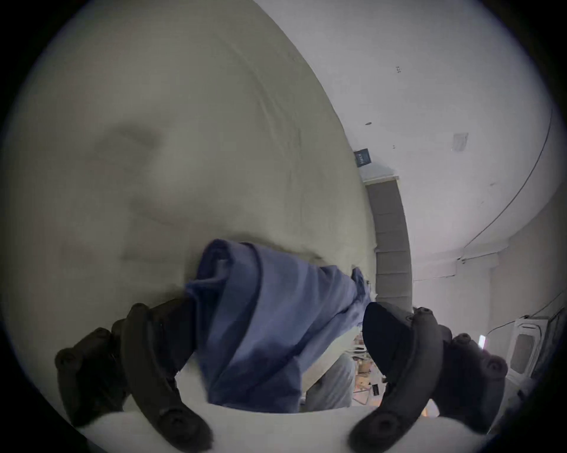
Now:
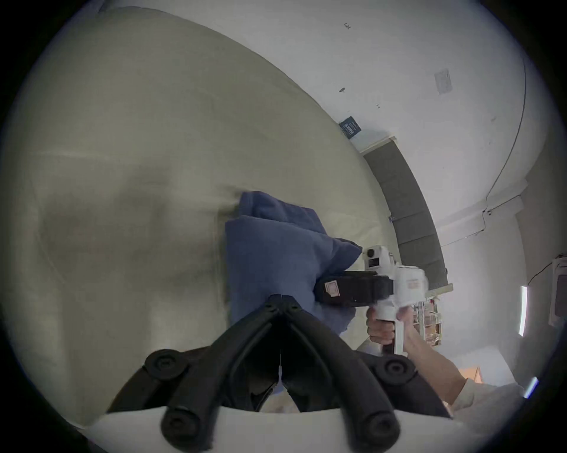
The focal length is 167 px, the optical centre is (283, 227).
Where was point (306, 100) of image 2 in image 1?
[337, 125]
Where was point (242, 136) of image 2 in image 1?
[308, 170]
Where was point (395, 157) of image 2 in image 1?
[394, 196]
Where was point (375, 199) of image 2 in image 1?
[367, 231]
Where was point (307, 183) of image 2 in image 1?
[336, 219]
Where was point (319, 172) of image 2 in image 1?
[342, 206]
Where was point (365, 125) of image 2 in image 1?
[376, 159]
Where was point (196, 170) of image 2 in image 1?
[285, 204]
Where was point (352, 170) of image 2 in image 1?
[358, 202]
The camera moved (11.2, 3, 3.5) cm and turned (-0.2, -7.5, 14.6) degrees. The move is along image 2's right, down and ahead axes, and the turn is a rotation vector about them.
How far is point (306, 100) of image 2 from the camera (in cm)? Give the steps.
In image 1: (337, 125)
Lens distortion: too large to triangulate
Estimated depth ~ 64.7 cm
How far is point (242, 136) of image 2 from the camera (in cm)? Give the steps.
In image 1: (308, 170)
Lens distortion: too large to triangulate
Estimated depth ~ 22.4 cm
